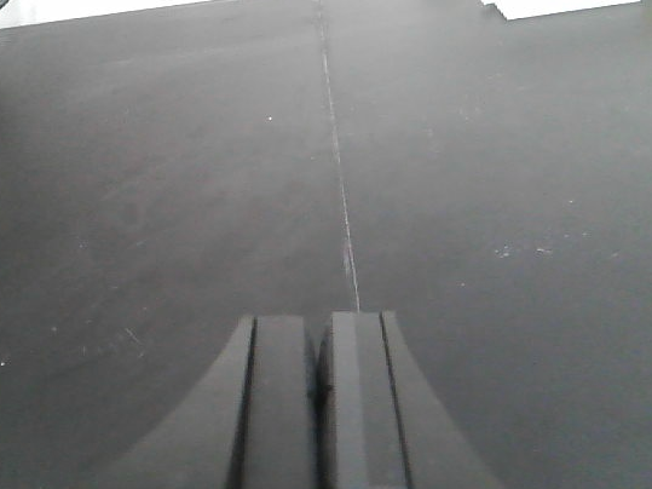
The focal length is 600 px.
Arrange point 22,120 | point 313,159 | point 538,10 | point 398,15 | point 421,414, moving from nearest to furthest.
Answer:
point 421,414
point 313,159
point 22,120
point 538,10
point 398,15

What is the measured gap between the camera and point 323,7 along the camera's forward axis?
66.5cm

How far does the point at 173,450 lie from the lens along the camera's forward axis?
0.251 feet

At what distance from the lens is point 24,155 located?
0.475 metres

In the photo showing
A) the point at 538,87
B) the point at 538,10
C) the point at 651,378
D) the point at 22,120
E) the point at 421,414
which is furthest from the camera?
the point at 538,10

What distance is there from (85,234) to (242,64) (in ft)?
0.856

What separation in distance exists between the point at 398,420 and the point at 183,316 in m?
0.244

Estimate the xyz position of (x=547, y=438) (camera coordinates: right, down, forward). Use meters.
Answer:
(0.085, 0.074, 0.239)

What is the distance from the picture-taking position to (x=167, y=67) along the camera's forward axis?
585mm

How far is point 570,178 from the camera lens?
1.193 feet

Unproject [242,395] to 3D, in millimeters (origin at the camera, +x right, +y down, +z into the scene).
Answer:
(-12, 22, 89)

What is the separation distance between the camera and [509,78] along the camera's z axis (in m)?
0.476

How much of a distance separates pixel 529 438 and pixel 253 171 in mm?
253

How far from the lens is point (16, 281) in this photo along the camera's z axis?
1.154ft

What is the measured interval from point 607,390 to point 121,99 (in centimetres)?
45.7

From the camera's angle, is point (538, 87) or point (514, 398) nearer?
point (514, 398)

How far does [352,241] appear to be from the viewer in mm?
344

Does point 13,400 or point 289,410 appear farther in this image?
point 13,400

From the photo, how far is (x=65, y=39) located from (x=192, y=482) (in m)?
0.735

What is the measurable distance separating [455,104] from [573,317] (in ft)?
0.726

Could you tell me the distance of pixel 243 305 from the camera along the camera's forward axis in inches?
12.35

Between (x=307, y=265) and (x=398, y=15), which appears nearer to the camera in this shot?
(x=307, y=265)

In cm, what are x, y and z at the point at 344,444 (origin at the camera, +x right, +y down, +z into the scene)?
(0.2, 2.6, 8.1)
